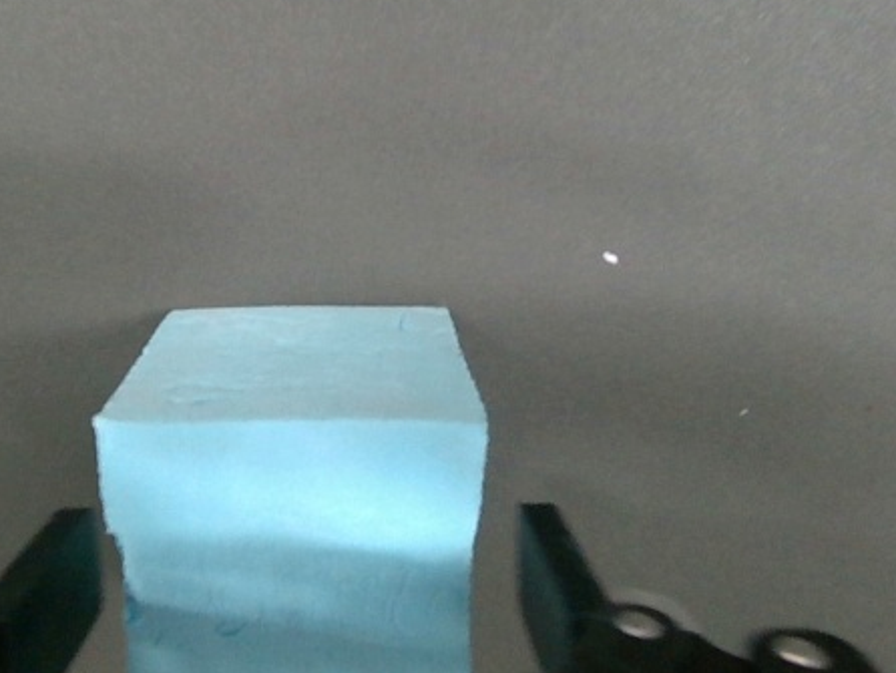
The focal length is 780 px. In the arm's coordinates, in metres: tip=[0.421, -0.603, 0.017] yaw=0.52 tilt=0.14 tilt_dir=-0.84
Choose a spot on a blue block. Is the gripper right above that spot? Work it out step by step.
Blue block: at (294, 541)
Going straight down, the gripper lands at: (310, 562)
Error right in the image ~ 0.000 m
Error up in the image ~ 0.028 m
Image right, in the arm's axes = (cos(yaw), sin(yaw)) = (cos(0.52), sin(0.52)) = (0.868, 0.497)
Image up, in the arm's axes = (-sin(yaw), cos(yaw)) = (-0.497, 0.868)
Move = error right * image right + error up * image up = 0.000 * (0.868, 0.497) + 0.028 * (-0.497, 0.868) = (-0.014, 0.024) m
Goal = tip + move = (0.421, -0.603) + (-0.014, 0.024) = (0.407, -0.579) m
Distance to move = sqrt((-0.014)**2 + 0.024**2) = 0.028 m
Lined up (within 0.02 m)? 0.028 >= 0.02, so no
